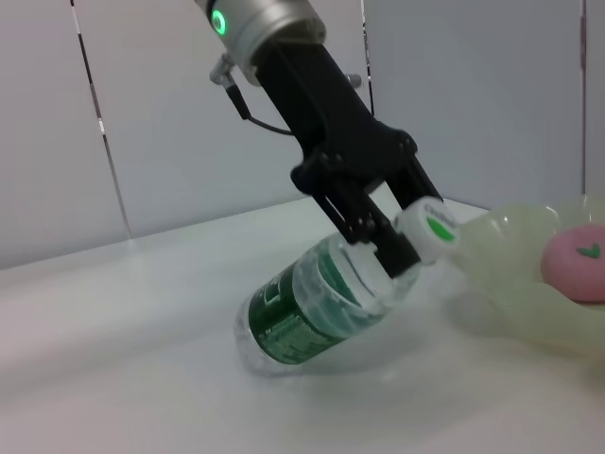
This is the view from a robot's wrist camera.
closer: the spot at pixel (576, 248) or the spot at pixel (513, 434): the spot at pixel (513, 434)
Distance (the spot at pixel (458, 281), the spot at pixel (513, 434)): 8 in
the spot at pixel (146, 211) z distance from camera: 32 in
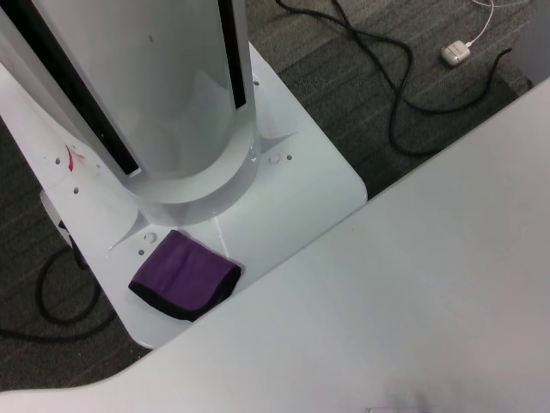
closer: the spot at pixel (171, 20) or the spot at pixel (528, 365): the spot at pixel (528, 365)
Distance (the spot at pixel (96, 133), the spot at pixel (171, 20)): 6 in
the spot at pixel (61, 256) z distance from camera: 38 in
